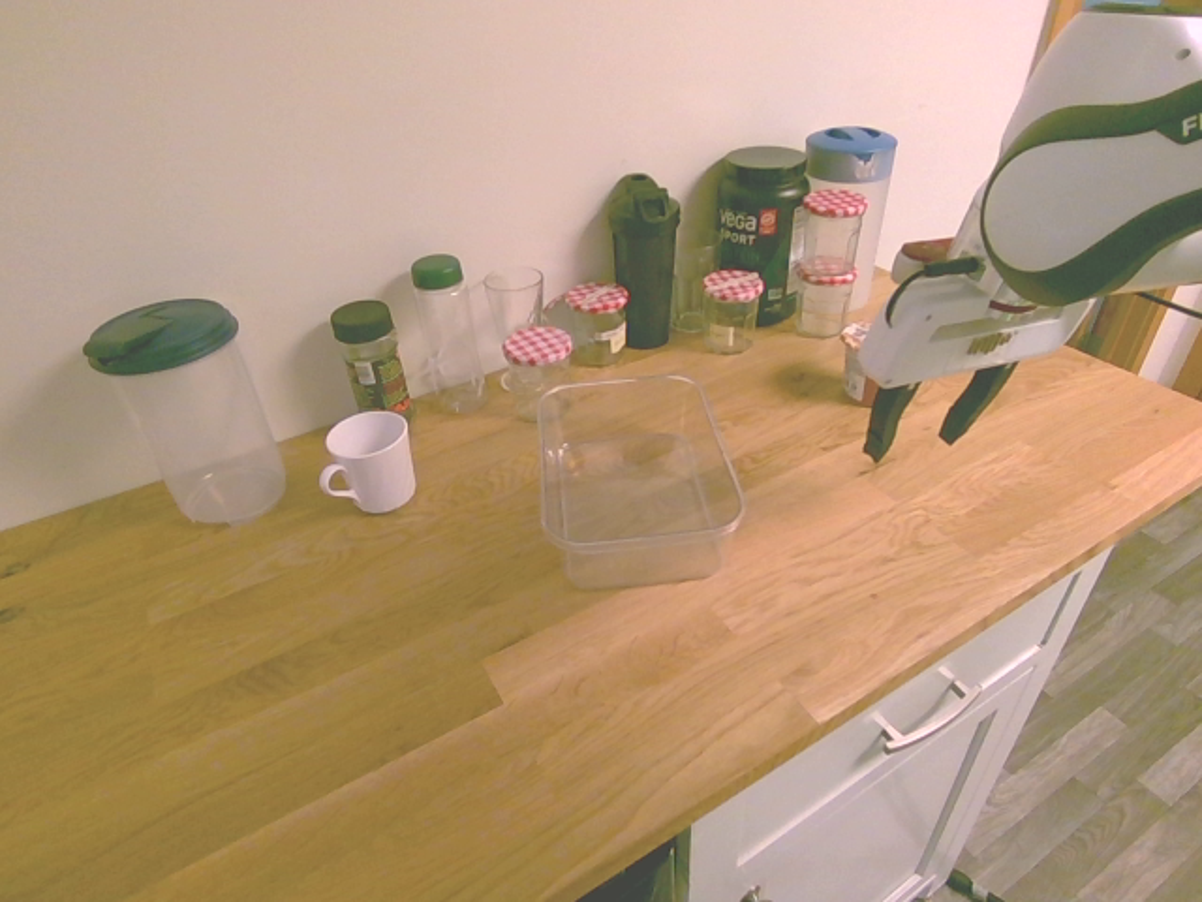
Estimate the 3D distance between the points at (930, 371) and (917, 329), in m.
0.056
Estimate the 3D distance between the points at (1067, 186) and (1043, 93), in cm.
13.6
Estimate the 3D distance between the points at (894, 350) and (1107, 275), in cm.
17.1
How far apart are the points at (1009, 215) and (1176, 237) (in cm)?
7.5
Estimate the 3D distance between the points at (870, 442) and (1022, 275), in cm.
26.3
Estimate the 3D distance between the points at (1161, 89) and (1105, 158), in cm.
11.9
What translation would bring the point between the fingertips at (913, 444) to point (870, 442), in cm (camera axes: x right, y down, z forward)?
-4.6, -0.1, -1.8
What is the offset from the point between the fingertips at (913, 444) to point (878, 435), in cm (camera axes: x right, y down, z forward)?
-4.5, -0.8, -3.3
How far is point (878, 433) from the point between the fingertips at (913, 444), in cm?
5.7
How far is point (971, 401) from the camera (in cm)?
65.1
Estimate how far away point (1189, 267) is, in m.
0.396
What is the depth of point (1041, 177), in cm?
38.0
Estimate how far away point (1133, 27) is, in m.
0.417
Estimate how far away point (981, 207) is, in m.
0.516
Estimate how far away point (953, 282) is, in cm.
53.2
